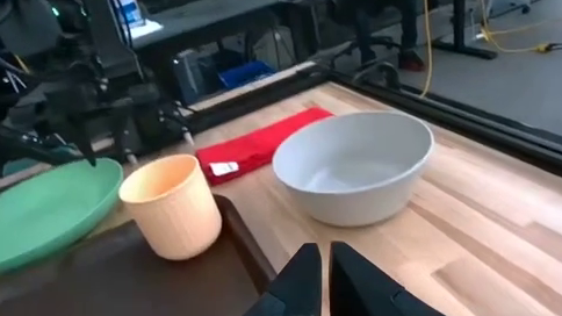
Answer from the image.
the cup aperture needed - 8.0 centimetres.
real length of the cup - 11.4 centimetres.
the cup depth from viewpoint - 35.5 centimetres.
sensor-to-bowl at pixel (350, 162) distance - 48.2 centimetres.
